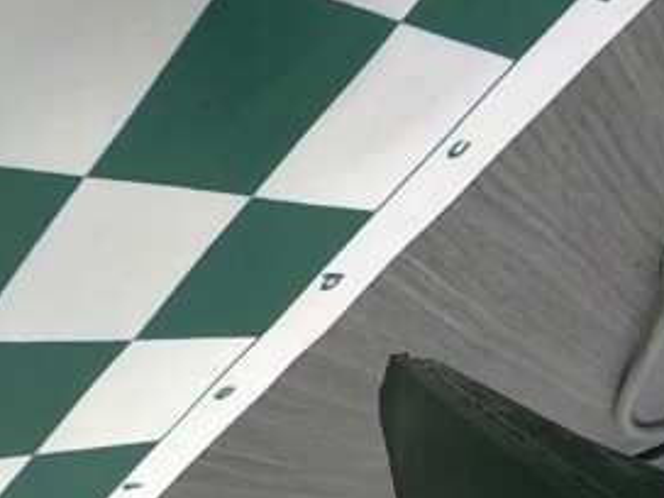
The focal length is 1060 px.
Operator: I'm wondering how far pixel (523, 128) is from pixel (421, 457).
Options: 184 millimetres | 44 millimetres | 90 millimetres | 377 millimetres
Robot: 90 millimetres
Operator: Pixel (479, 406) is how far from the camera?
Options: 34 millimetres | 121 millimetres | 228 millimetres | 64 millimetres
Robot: 121 millimetres
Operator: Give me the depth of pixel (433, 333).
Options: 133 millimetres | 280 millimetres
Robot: 280 millimetres
